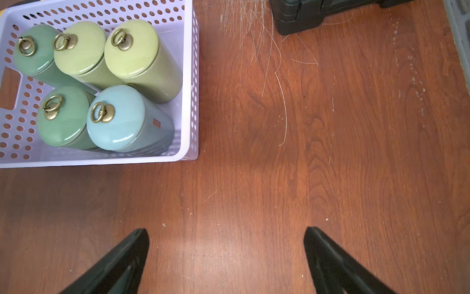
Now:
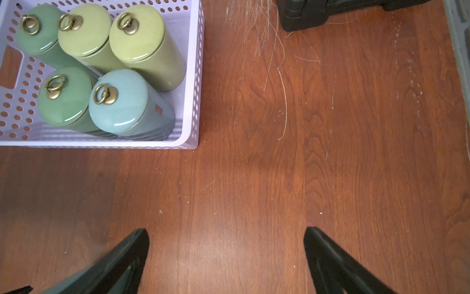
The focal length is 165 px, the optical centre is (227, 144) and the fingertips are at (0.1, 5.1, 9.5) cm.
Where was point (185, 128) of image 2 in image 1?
[184, 141]
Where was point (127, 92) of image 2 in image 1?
[124, 109]
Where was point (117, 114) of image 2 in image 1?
[115, 131]
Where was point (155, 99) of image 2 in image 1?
[152, 113]
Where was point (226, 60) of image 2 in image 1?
[222, 67]
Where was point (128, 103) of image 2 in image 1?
[125, 119]
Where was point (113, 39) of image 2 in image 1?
[108, 55]
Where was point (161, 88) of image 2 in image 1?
[158, 100]
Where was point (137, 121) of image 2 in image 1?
[135, 137]
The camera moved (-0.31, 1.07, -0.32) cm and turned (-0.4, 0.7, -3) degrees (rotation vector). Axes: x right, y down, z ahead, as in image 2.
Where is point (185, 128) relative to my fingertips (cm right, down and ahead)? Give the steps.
Match in image 1: (184, 141)
Lens distortion: small, but non-square pixels can throw off triangulation
Depth by eye ≈ 18.7 cm
Right of the camera = (x - centre x) × depth / focal length = (185 - 227) × 18.7 / 165 = -4.8 cm
Down from the camera = (y - centre y) × depth / focal length = (128 - 144) × 18.7 / 165 = -1.8 cm
From the fingertips = (right, down, depth) - fingertips = (-4.8, -1.8, 18.7) - (0.1, 5.1, 9.5) = (-4.9, -6.9, 9.2) cm
Is that point where the fingertips would close? no
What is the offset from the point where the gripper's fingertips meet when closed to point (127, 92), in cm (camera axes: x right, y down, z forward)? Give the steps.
Match in image 1: (124, 109)
Lens distortion: small, but non-square pixels can throw off triangulation
Depth by eye ≈ 19.4 cm
Right of the camera ≈ -11.8 cm
Down from the camera ≈ -5.7 cm
From the fingertips = (right, down, depth) - fingertips = (-11.8, -5.7, 19.4) - (0.1, 5.1, 9.5) = (-11.9, -10.8, 9.9) cm
Is that point where the fingertips would close? no
